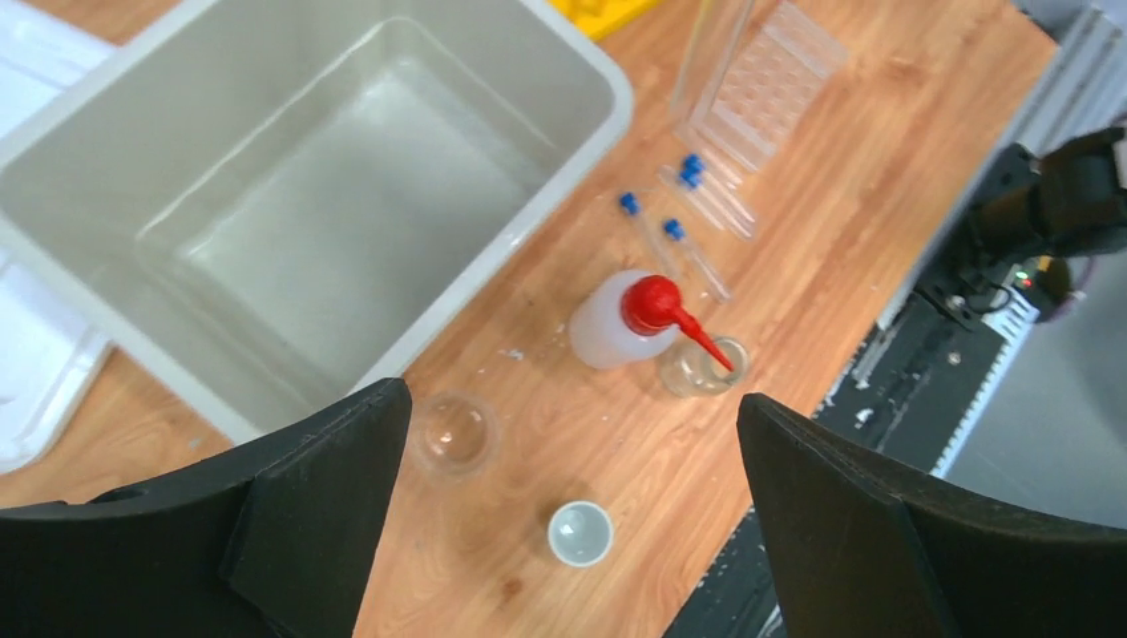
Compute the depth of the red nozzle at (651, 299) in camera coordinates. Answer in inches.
Approximately 12.6 inches.
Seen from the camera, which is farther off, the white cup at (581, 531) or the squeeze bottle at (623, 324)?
The white cup.
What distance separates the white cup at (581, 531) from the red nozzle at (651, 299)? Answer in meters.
Approximately 0.191 meters.
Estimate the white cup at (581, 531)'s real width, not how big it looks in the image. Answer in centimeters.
Approximately 4.6 centimeters.
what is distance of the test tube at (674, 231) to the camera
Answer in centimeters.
Approximately 47.9 centimeters.
